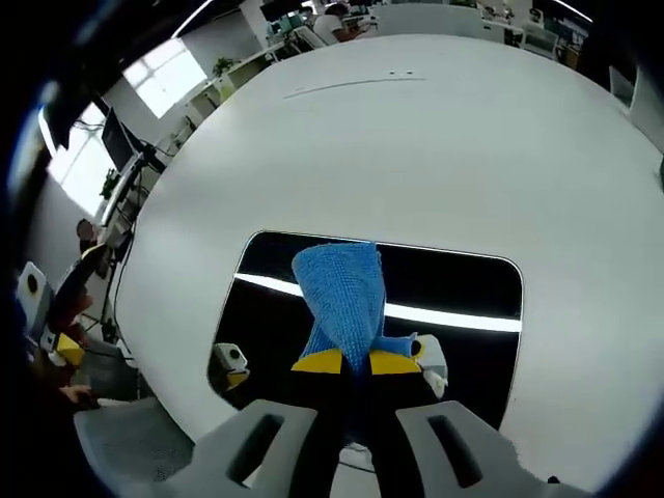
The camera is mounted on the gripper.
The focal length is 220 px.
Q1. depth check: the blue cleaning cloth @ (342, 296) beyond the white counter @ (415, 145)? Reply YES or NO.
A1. NO.

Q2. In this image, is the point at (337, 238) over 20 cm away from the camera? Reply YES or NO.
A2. NO.

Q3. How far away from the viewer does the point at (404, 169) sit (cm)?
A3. 17.9 cm or so.

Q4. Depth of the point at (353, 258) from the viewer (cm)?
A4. Around 11.9 cm.

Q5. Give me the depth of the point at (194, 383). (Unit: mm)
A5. 151 mm from the camera.

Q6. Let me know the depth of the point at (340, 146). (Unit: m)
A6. The point at (340, 146) sits about 0.216 m away.

